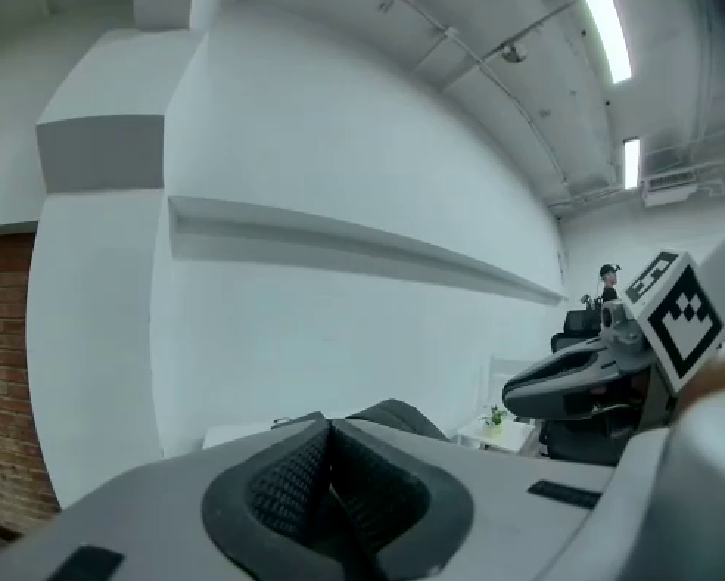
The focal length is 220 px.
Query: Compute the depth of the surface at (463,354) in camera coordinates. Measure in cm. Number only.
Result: 138.5
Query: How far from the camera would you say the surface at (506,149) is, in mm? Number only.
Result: 2203
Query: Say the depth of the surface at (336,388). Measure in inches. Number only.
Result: 33.7
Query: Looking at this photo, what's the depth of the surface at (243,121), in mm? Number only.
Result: 621
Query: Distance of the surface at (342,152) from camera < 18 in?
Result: No
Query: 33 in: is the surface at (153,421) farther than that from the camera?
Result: No
